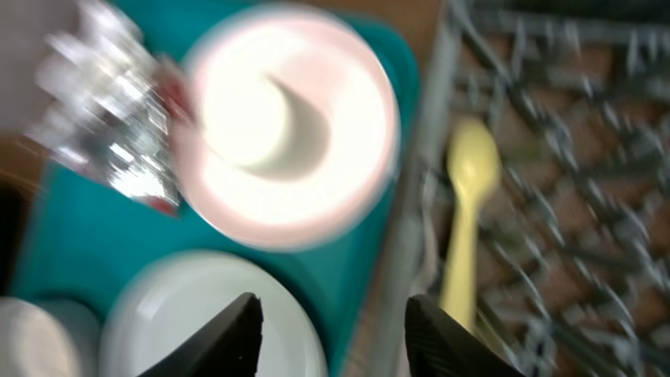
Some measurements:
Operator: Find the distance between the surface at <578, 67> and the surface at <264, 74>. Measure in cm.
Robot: 23.6
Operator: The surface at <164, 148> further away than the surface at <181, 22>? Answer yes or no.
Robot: no
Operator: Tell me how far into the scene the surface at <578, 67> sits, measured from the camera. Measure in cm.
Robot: 23.7
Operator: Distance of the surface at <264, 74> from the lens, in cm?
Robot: 28.5
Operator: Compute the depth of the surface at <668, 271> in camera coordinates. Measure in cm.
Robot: 22.6
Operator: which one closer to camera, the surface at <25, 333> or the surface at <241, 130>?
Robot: surface at <241, 130>
